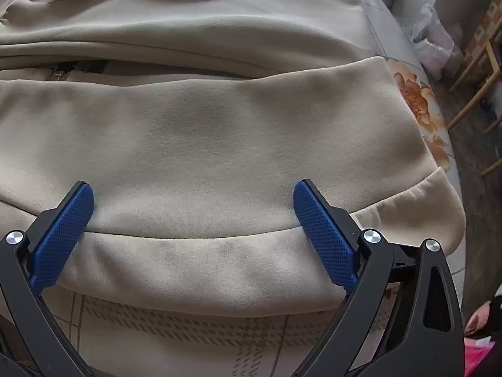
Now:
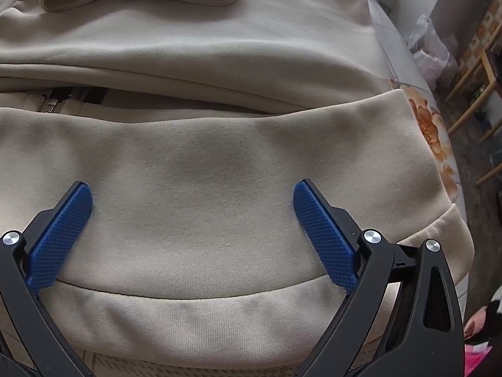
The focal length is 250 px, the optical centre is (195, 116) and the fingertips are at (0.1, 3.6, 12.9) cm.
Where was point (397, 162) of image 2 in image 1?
[377, 121]
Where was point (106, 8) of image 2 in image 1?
out of view
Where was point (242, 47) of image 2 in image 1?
[225, 20]
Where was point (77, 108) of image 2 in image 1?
[80, 76]
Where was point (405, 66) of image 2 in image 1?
[396, 44]
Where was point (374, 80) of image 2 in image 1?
[357, 50]
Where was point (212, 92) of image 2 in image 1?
[199, 59]
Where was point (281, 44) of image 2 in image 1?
[263, 18]
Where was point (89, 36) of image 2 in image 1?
[92, 18]
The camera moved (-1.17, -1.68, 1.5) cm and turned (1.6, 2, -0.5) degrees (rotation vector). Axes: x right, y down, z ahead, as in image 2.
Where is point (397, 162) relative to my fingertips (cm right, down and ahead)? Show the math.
In image 1: (377, 121)
Lens distortion: too large to triangulate
Estimated depth ≈ 9.8 cm
Right of the camera ≈ 10.7 cm
Down from the camera ≈ 2.4 cm
Offset = (right, down, depth) − fingertips = (10.7, 2.4, 9.8) − (0.1, 3.6, 12.9) = (10.6, -1.2, -3.1) cm
Would closing now pinch that exact spot? no
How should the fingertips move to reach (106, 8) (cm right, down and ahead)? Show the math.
In image 1: out of view, so can't triangulate
Estimated depth ≈ 17.8 cm
Right of the camera ≈ -7.1 cm
Down from the camera ≈ -8.7 cm
Offset = (right, down, depth) − fingertips = (-7.1, -8.7, 17.8) − (0.1, 3.6, 12.9) = (-7.2, -12.3, 4.9) cm
Would closing now pinch that exact spot? no
